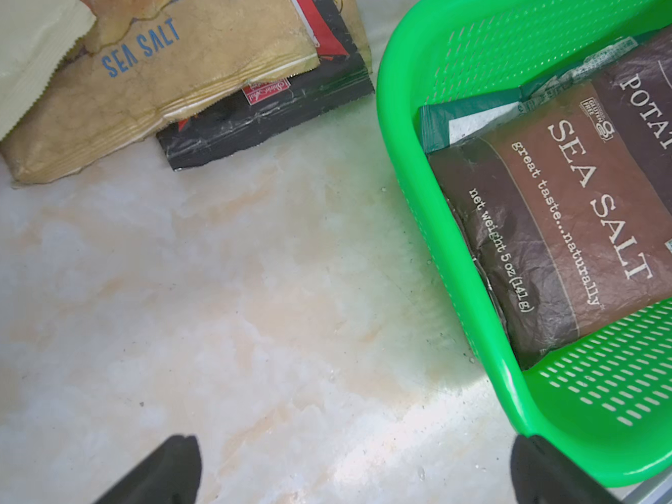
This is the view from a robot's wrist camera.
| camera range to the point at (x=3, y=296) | 217mm |
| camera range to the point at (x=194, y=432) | 226mm |
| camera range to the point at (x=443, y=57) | 202mm |
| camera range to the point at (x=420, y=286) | 259mm |
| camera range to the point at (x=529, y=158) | 228mm |
